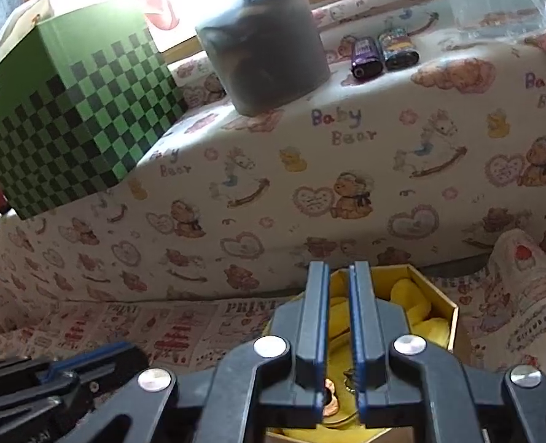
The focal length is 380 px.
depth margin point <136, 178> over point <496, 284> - 3 inches
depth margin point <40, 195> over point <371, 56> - 3 inches
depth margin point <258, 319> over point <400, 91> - 4 inches
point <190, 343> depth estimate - 12 inches
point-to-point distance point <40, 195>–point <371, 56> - 12 inches
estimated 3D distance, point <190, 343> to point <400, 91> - 10 inches
